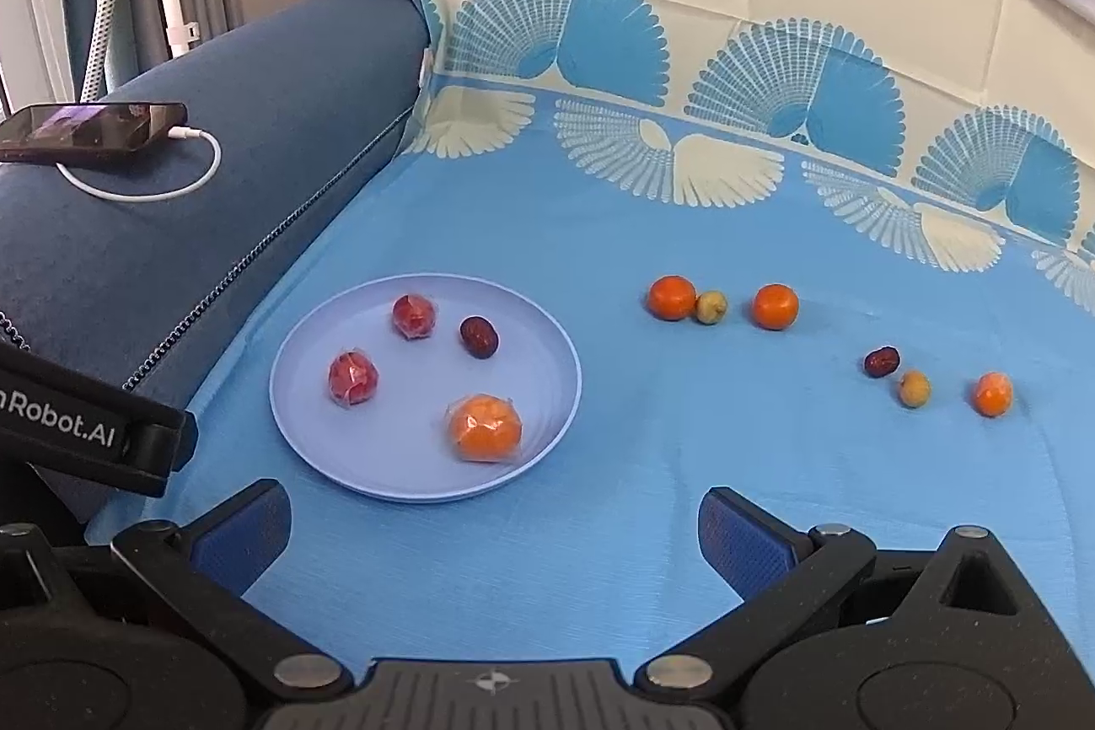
Operator: Gust hitting the pale blue plate @ (365, 468) on its centre-facing side: would it move left or right in the photo?
Robot: Left
Operator: If the image is turned a quarter turn counterclockwise, does the phone end up higher or lower than the yellowish fruit @ (711, 308)?
Robot: Lower
Operator: If the wrapped orange @ (485, 427) were nudged slightly to the left from the camera's view, would the wrapped orange @ (485, 427) and the dark date end up further apart or closer together?
Robot: Further apart
Operator: With x increasing to the right across the image, is the x-coordinate of the yellowish fruit @ (711, 308) less than that of the small orange @ (992, 394)?
Robot: Yes
Operator: If the arm must approach the phone from the side without crossing over the small orange @ (992, 394) in the image, should it come from the right or left?
Robot: Left
Operator: Facing the camera, which way do I nudge the dark date so it gets nearer the wrapped orange @ (485, 427), my left or right?
Robot: Right
